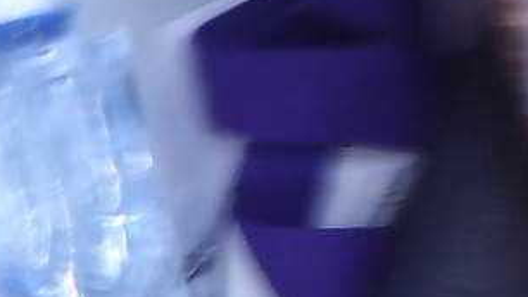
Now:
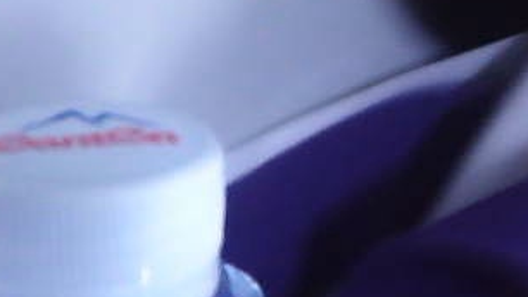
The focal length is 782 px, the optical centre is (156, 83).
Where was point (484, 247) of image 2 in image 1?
[312, 11]
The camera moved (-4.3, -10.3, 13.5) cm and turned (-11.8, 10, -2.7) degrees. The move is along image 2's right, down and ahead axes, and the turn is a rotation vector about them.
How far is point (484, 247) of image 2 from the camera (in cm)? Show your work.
Match in image 1: (312, 11)
Lens distortion: small
Without the rotation = (312, 11) rotated by (11.8, -10, 2.7) degrees = (184, -150)
Disparity in y = -150 − 247 = -397 px
Pixels from centre = -150 − 83 = -233 px
Depth = (focal length × move down − pixels from centre × move ahead) / disparity = (782 × (-10.3) − (-233) × 13.5) / (-397) = (-8054.6 − (-3145.5)) / (-397) = -4909.1 / (-397) = 12.4 cm
